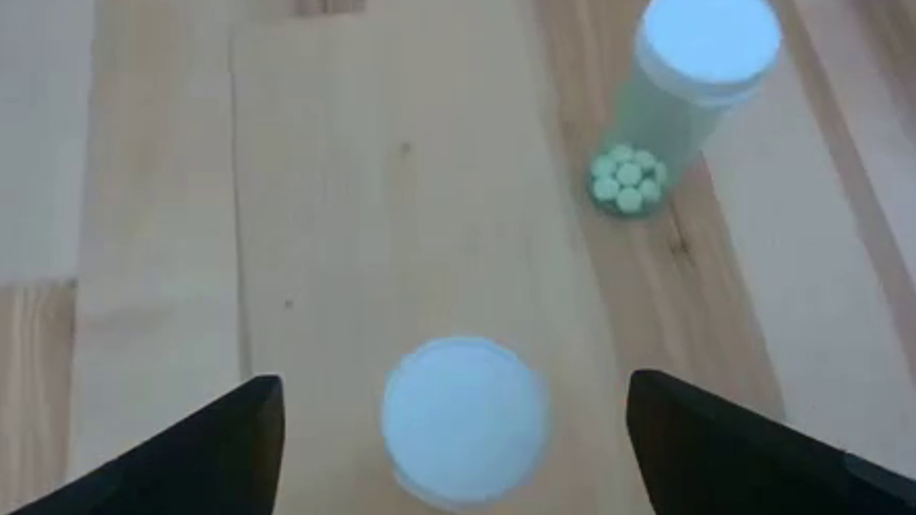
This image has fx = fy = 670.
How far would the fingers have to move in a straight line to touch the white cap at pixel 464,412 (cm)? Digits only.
0.4
